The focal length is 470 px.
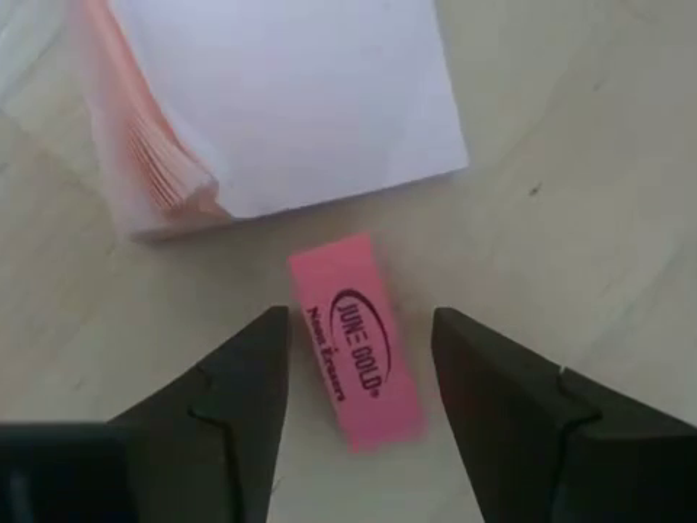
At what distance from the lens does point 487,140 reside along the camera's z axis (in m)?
0.11

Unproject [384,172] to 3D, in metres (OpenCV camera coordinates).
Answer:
(0.007, -0.019, 0.102)

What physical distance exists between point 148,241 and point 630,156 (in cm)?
11.6

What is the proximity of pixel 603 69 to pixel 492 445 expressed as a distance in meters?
0.09

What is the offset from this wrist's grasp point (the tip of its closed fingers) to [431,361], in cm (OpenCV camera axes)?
(1.8, 0.6, 0.5)

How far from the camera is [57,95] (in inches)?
3.96

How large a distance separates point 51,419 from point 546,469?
105 millimetres

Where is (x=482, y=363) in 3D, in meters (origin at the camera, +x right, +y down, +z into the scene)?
(0.023, 0.017, 0.082)

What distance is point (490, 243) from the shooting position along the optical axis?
115 mm

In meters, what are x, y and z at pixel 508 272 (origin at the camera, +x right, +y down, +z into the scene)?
(0.038, 0.003, 0.116)

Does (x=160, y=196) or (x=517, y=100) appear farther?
(x=517, y=100)

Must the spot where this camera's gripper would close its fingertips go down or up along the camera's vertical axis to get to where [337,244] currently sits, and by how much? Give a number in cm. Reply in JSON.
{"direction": "up", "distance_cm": 2.2}

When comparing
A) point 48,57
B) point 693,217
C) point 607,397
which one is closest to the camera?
point 607,397

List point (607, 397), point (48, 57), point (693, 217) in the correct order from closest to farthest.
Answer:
1. point (607, 397)
2. point (48, 57)
3. point (693, 217)

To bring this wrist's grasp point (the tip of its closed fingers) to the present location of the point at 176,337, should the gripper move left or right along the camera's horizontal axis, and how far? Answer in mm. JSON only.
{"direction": "left", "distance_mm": 42}

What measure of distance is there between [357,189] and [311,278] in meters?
0.02

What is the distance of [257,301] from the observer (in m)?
0.11

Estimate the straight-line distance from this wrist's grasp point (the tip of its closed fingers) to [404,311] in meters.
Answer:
0.01

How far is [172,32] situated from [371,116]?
0.141ft

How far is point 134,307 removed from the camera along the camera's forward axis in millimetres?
106

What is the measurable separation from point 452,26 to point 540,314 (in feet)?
0.23

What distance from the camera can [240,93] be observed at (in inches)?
3.64

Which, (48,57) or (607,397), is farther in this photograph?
(48,57)

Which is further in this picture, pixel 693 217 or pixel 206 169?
pixel 693 217

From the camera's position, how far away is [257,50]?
94 mm

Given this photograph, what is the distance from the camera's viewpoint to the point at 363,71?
3.95 inches

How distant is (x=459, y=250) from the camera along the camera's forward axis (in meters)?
0.11
